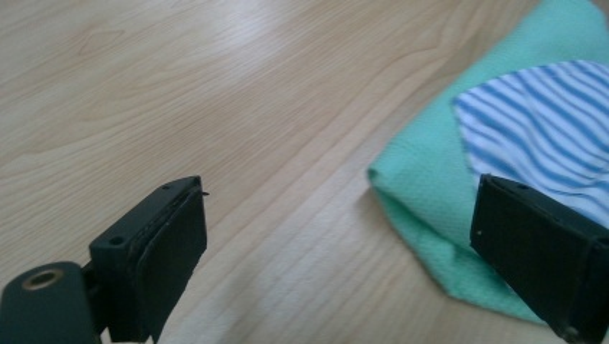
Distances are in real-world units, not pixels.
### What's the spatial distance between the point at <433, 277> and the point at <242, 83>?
5.8 inches

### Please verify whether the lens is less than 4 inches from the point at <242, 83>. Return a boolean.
False

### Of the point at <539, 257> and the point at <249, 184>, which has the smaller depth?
The point at <539, 257>

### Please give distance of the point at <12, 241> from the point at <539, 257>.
7.9 inches

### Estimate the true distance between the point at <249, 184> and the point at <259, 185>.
0.2 inches

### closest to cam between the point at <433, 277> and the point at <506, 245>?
The point at <506, 245>

